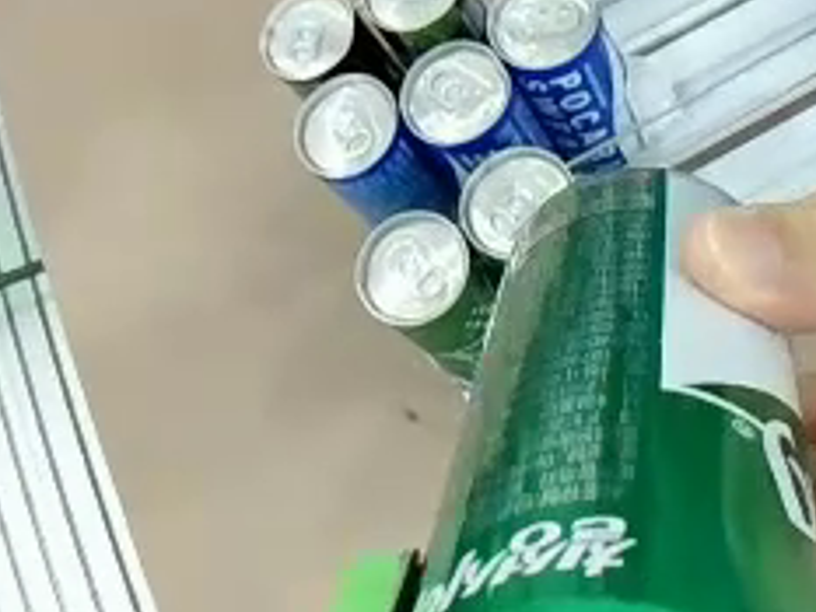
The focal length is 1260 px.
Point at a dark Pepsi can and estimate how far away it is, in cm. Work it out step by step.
Pixel: (351, 138)
Endpoints: (329, 188), (406, 134)
Size in pixels = sqrt((406 - 329)^2 + (188 - 134)^2) = 94 px
Actual size: about 4.3 cm
Depth = focal length * actual size / size in pixels = 1260 * 4.3 / 94 = 57.6 cm
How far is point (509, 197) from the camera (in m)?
0.543
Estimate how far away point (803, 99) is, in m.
0.674
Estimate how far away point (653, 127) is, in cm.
68.6
